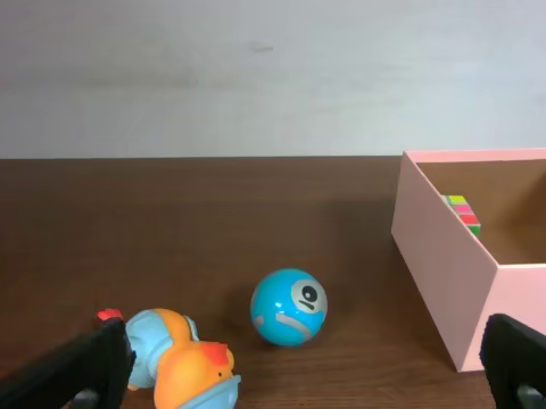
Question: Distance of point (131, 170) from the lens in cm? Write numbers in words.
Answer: Fifty-nine centimetres.

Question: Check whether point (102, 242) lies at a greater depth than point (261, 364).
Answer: Yes.

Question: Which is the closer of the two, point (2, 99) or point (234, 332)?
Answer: Point (234, 332).

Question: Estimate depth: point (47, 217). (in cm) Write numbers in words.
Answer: Forty-eight centimetres.

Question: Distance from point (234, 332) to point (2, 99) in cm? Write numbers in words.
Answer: Fifty-four centimetres.

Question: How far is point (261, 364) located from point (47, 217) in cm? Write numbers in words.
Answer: Thirty-five centimetres.

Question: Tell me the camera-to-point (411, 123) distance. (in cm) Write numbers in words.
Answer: Fifty-eight centimetres.

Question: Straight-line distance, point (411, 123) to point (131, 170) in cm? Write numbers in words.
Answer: Forty-five centimetres.

